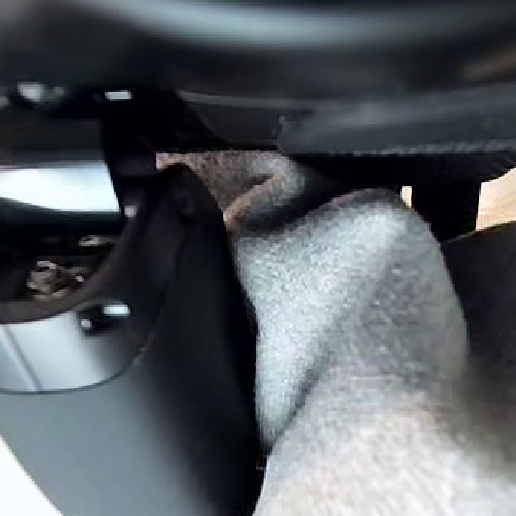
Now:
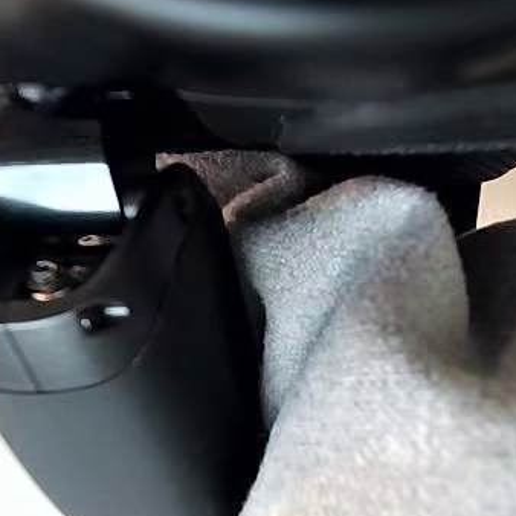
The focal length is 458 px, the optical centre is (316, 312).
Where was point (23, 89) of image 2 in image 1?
on the gripper
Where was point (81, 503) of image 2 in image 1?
on the gripper
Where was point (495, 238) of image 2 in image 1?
on the gripper
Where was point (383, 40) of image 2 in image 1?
on the gripper
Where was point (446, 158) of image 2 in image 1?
on the gripper
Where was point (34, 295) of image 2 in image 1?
on the gripper
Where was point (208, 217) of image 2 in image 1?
on the gripper
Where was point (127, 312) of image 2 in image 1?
on the gripper
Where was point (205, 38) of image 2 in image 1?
on the gripper
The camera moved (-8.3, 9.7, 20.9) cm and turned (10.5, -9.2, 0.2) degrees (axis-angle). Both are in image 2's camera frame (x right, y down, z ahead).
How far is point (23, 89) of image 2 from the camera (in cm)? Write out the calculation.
Same point in image 1: it moves with the camera, so can't triangulate
Depth ~ 5.0 cm
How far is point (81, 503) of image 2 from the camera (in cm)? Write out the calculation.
Same point in image 1: it moves with the camera, so can't triangulate
Depth ~ 6.8 cm
